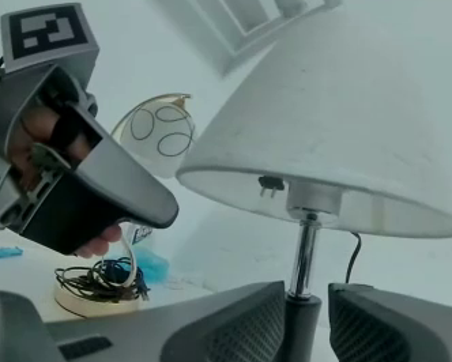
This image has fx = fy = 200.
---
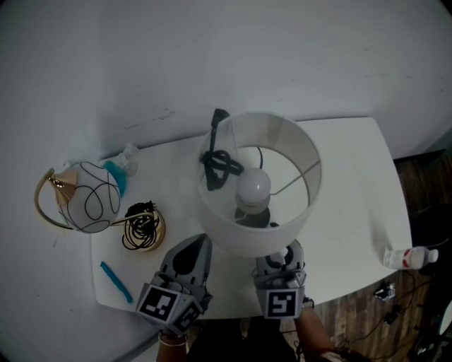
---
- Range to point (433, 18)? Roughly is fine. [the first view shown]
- 36 cm.
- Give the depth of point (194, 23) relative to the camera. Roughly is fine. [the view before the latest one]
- 65 cm.
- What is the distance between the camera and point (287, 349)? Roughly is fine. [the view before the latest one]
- 9 cm.
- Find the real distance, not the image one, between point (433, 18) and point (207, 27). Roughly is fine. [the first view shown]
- 83 cm.
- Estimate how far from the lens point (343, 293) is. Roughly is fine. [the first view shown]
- 8 cm.
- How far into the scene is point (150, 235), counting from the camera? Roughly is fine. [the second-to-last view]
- 62 cm.
